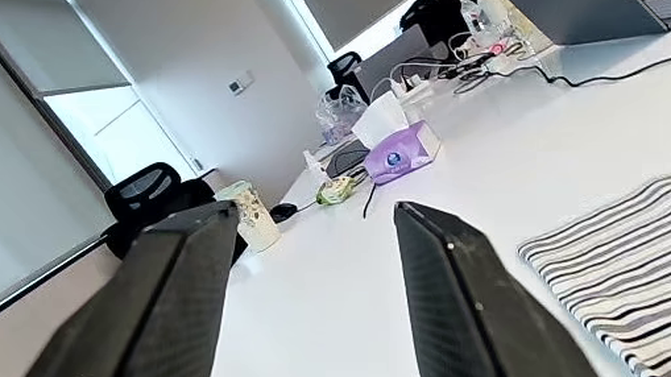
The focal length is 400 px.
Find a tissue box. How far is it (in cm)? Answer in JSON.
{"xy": [411, 146], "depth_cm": 71.3}
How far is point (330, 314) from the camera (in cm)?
46.2
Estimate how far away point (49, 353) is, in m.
0.056
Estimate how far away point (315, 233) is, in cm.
76.7
